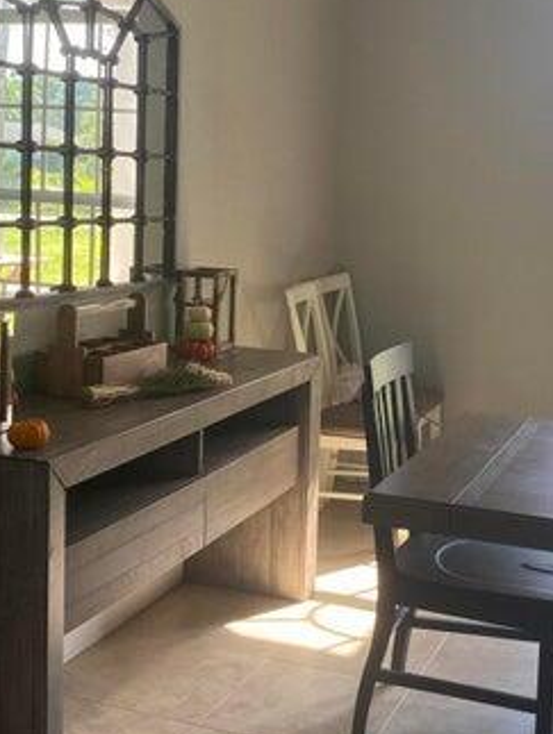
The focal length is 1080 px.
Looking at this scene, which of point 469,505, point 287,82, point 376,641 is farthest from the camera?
point 287,82

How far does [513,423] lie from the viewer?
2.80 m

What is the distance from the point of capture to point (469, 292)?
14.4 feet

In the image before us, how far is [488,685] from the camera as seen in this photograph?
2875mm

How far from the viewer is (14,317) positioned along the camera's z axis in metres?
2.60

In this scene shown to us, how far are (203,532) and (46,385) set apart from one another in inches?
21.2

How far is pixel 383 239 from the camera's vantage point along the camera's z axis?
4506 millimetres

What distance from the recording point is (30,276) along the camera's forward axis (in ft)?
8.72

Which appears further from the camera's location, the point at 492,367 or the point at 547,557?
the point at 492,367

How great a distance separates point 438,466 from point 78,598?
81cm

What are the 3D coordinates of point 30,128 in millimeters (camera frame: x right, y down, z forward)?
(-586, -572, 2582)

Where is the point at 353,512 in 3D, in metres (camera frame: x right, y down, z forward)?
(0.30, 0.57, 4.26)

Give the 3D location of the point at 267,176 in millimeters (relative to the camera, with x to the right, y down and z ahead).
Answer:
(-32, -691, 3868)

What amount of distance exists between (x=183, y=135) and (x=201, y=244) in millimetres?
363

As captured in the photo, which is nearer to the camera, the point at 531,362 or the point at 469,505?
the point at 469,505

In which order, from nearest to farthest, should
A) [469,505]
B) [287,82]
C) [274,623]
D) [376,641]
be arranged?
1. [469,505]
2. [376,641]
3. [274,623]
4. [287,82]

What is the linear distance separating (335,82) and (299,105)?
41 centimetres

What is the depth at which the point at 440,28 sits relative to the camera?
14.0ft

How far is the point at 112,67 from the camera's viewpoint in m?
2.88

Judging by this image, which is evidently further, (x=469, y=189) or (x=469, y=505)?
(x=469, y=189)

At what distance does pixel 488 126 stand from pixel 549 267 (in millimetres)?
620

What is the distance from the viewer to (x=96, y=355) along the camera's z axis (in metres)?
2.70

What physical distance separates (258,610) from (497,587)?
107cm
